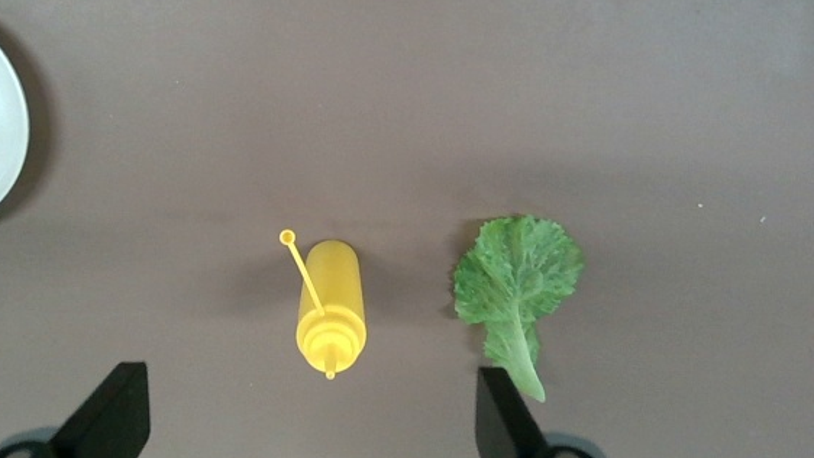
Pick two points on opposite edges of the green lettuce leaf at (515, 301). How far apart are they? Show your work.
Real size ≈ 9.4 cm
Edge pixels: (455, 284), (551, 312)
Size in the image = sqrt((551 - 455)^2 + (312 - 284)^2) = 100 px
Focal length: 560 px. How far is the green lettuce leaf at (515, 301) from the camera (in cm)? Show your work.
Distance = focal length * real size / size in the image = 560 * 9.4 / 100 = 52.6 cm
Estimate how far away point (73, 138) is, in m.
0.479
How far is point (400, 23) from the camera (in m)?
0.469
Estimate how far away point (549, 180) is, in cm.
50.6
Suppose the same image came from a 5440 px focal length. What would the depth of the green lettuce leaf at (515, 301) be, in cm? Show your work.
Distance = focal length * real size / size in the image = 5440 * 9.4 / 100 = 511.4 cm
